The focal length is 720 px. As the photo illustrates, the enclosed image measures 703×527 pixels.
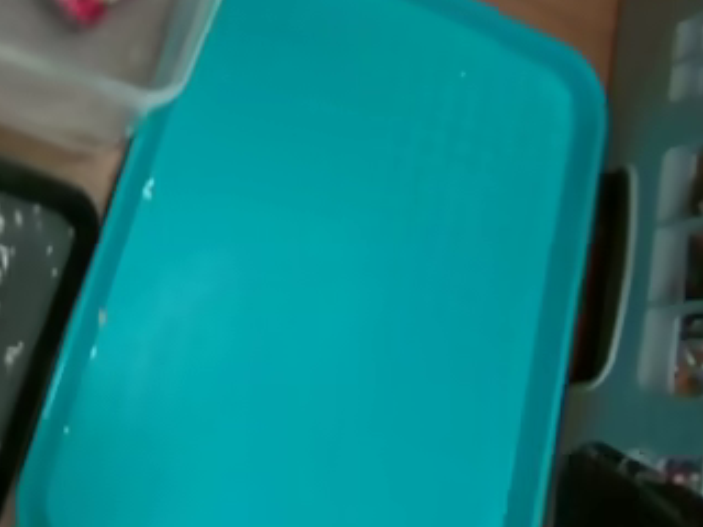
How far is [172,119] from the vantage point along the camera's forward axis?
410 mm

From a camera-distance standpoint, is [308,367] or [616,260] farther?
[616,260]

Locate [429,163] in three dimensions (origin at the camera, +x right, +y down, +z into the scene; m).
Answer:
(0.049, -0.066, 0.485)

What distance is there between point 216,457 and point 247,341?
0.067 m

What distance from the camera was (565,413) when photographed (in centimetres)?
50.0

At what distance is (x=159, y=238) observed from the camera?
0.398 meters

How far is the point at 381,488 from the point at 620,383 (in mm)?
163

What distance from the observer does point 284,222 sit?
434mm

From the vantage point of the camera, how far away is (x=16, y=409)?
0.354 metres

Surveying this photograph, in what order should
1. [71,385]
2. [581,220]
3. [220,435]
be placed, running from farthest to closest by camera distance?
[581,220] → [220,435] → [71,385]

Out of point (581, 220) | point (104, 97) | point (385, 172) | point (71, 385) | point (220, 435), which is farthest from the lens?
point (581, 220)

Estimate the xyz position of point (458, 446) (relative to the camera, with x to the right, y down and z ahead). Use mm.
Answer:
(63, 112, 465)

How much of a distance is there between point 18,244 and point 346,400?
0.210 m

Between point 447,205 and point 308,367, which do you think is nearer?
point 308,367

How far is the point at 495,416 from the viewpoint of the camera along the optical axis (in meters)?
0.479

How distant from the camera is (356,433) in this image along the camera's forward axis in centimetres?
43.7

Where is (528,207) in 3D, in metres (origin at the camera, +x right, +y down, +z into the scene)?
(0.117, -0.039, 0.513)

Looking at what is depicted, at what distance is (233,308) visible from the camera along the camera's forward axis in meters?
0.413

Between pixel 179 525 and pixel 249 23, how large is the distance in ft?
0.989

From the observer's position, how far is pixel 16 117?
340mm

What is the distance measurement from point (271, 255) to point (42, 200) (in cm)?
13.7

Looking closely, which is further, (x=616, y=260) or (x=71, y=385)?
(x=616, y=260)

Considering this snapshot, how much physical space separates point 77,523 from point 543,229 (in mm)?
350
